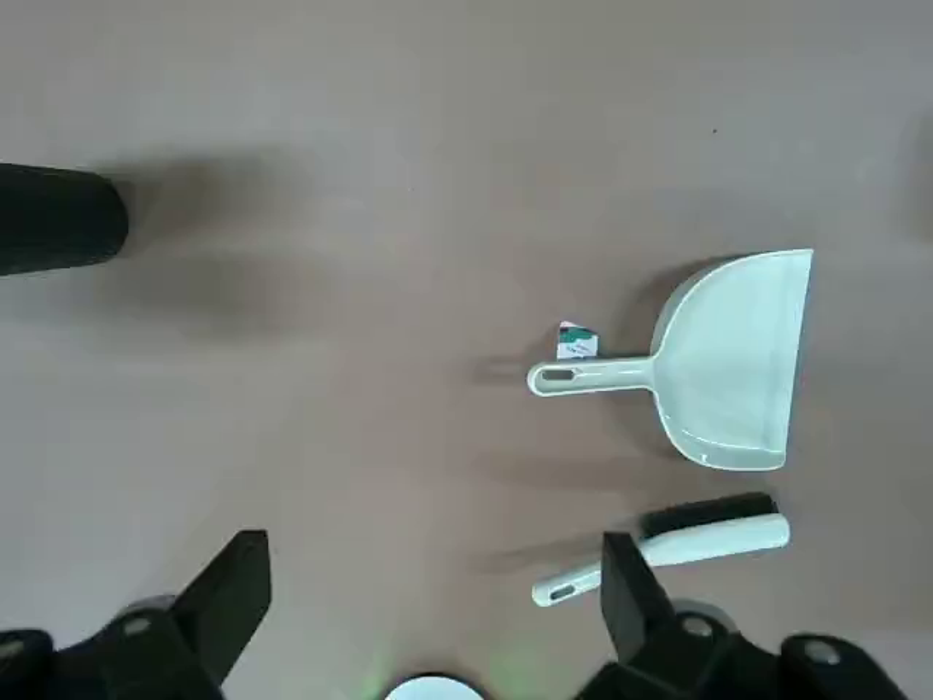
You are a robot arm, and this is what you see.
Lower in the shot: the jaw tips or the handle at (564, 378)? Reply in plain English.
In the shot, the jaw tips appear lower than the handle at (564, 378).
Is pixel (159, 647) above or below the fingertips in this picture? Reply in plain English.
In the picture, pixel (159, 647) is below the fingertips.
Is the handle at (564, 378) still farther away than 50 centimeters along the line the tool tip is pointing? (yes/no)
No
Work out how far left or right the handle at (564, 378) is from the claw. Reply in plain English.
The lateral shift required before the jaws line up with the handle at (564, 378) is 0.096 meters right.
